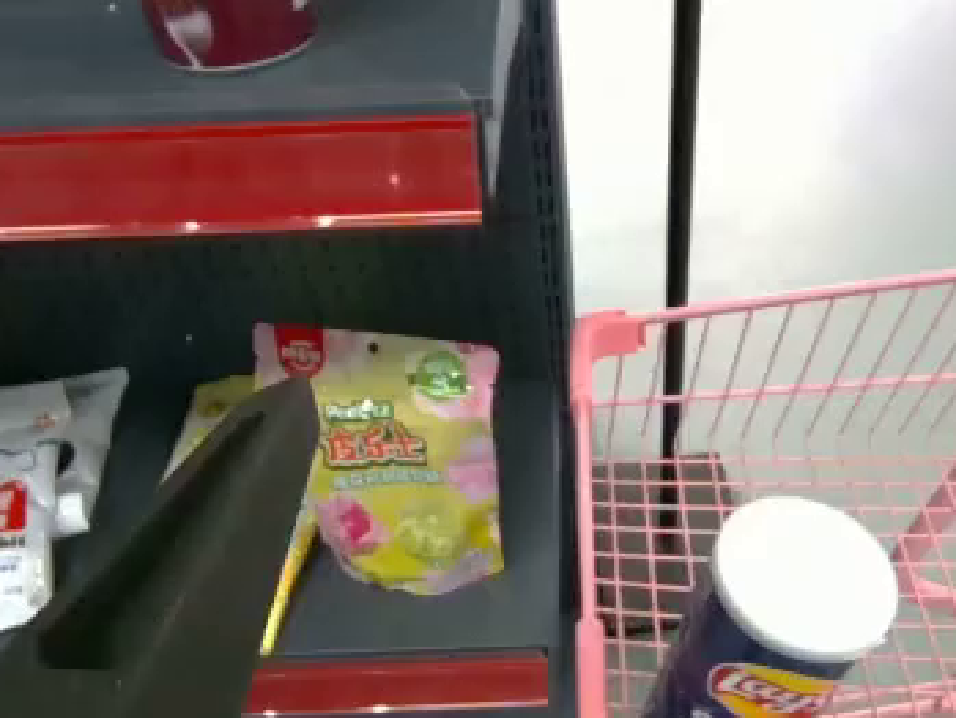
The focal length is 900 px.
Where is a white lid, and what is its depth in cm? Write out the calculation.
Pixel: (801, 563)
Edges: (718, 539), (890, 618)
Apparent size = √((890 - 718)² + (618 - 539)²) = 189 px
True size ≈ 6.7 cm
Depth = focal length · true size / apparent size = 900 · 6.7 / 189 = 31.9 cm
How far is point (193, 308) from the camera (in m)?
0.783
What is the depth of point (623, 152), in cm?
190.4
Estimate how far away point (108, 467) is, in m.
0.787
